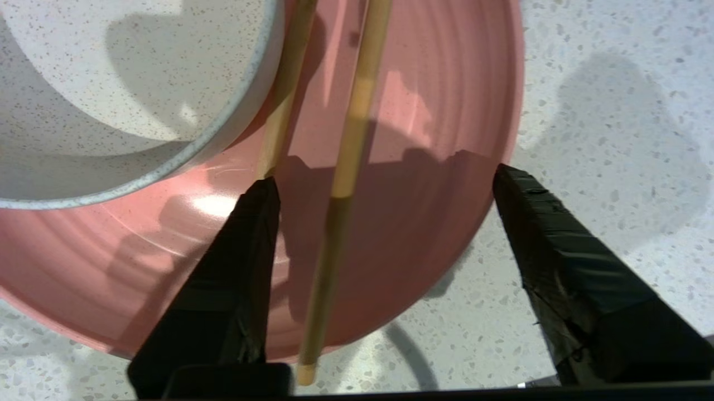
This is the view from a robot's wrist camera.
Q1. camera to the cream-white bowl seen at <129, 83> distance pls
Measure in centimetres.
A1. 13.5 centimeters

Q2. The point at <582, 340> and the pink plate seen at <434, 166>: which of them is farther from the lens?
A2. The pink plate seen at <434, 166>

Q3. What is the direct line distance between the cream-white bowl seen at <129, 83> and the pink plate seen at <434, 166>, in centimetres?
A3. 12.2 centimeters

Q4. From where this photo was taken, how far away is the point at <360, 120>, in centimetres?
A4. 14.1 centimeters

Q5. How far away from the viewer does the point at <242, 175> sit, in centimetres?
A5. 14.6 centimeters

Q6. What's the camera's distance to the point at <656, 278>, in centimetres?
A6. 16.2 centimeters

